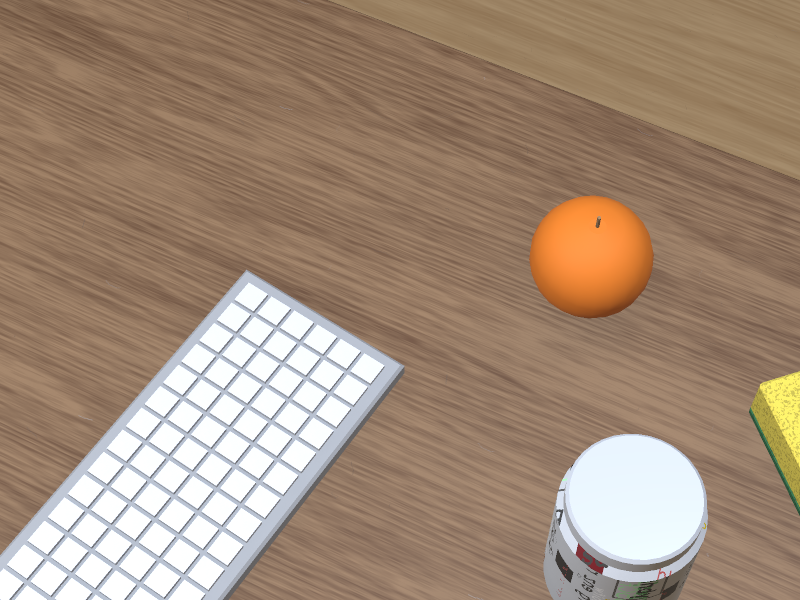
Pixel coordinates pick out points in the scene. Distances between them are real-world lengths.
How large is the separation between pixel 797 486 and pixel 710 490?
5.5 cm

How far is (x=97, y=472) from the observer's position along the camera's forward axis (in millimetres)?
1033

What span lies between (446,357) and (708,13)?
130.7cm

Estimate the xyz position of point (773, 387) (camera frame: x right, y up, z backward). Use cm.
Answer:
(23.7, -5.5, -104.2)

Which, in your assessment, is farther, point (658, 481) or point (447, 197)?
point (447, 197)

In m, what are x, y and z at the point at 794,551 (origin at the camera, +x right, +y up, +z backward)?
(0.247, -0.157, -1.028)

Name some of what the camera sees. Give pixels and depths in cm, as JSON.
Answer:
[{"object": "jar", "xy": [626, 522], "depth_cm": 91.2}]

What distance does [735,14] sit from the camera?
7.428ft

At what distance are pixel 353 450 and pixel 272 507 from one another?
0.070 meters

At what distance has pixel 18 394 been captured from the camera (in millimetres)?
1080

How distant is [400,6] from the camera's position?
2.267m

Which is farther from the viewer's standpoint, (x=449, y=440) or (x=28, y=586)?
(x=449, y=440)

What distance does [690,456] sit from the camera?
106.0 cm

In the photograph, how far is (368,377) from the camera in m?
1.069

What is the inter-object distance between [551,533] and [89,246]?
0.391 metres

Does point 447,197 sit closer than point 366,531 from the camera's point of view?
No

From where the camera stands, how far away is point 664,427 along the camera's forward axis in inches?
42.15

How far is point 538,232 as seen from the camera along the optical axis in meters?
1.081
